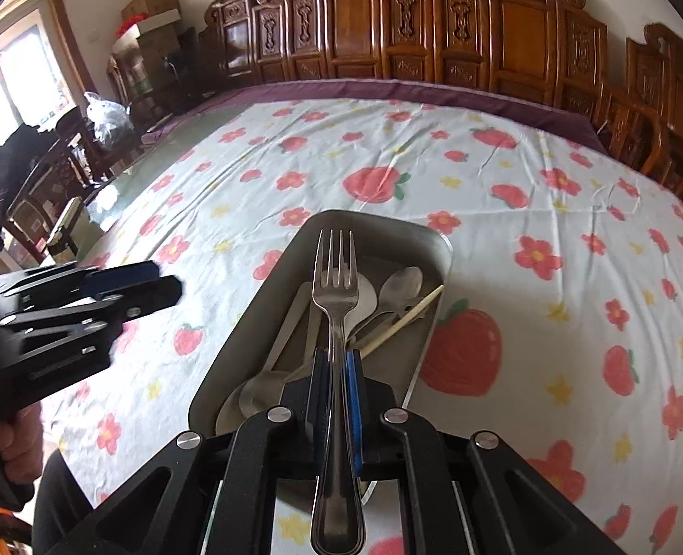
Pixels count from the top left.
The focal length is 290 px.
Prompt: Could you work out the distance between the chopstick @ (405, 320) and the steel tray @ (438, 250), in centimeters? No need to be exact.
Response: Approximately 6 centimeters

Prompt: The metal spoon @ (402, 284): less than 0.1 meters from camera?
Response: Nope

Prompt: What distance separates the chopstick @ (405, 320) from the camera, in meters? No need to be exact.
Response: Approximately 0.22 meters

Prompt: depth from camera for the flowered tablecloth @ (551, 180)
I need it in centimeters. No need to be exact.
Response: Approximately 32 centimeters

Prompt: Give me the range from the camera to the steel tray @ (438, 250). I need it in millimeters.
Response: Approximately 217 millimeters

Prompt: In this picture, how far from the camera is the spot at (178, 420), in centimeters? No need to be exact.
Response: Approximately 20 centimeters

